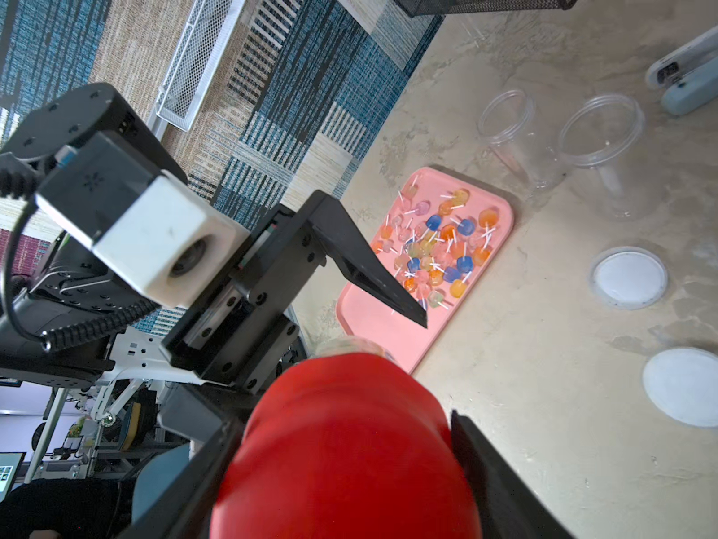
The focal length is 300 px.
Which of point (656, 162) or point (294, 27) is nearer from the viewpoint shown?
point (656, 162)

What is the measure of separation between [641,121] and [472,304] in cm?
23.5

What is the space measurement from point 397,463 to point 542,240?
36.8 centimetres

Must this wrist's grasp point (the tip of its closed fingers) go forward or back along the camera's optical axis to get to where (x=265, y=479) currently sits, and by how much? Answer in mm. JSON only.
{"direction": "back", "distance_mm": 25}

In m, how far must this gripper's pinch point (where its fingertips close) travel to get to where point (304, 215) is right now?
0.11

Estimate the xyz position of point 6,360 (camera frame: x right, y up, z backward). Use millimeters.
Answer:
(-407, -98, -329)

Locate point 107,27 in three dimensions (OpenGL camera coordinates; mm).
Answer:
(-416, 372, -474)

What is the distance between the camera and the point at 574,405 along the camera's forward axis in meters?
0.30

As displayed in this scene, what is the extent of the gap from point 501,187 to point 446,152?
0.439ft

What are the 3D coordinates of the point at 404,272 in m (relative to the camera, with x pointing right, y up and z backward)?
(0.074, -0.005, -0.498)

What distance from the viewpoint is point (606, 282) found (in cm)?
31.0

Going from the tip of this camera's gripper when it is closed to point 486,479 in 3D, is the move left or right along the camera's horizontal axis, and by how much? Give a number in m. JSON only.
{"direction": "right", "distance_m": 0.035}

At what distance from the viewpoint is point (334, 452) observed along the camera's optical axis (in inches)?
2.82

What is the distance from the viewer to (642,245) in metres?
0.30

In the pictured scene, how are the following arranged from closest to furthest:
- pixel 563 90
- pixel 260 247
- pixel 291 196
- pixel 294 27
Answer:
1. pixel 260 247
2. pixel 563 90
3. pixel 294 27
4. pixel 291 196

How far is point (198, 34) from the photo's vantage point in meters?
0.50

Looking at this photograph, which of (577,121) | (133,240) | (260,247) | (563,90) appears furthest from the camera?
(563,90)

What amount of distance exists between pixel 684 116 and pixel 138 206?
45.4 cm

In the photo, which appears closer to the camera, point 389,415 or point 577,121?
point 389,415

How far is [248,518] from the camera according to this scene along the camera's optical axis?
6.6 centimetres

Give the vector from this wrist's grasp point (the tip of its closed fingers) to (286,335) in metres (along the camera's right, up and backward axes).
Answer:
(-0.044, 0.009, -0.102)

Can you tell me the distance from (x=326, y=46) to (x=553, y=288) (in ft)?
1.98

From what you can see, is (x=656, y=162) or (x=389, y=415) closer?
(x=389, y=415)

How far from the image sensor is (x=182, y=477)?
6.9cm

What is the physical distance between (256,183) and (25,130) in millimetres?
570

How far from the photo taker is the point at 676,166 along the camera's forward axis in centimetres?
29.8

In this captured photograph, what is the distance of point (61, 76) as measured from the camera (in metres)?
0.48
